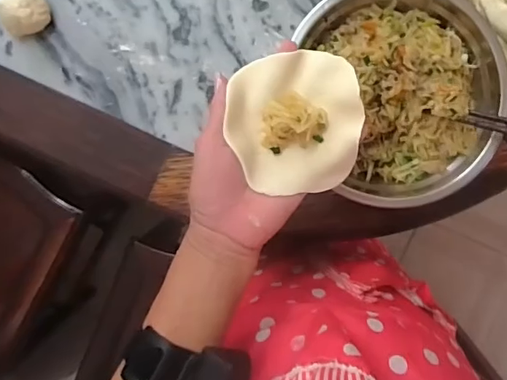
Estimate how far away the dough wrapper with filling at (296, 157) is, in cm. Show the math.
Edge pixels: (298, 49), (298, 195)
Real size ≈ 11.3 cm
Size in the image = 195 − 49 = 146 px
Focal length ≈ 470 px
Distance = focal length × real size ÷ size in the image = 470 × 11.3 ÷ 146 = 36.4 cm
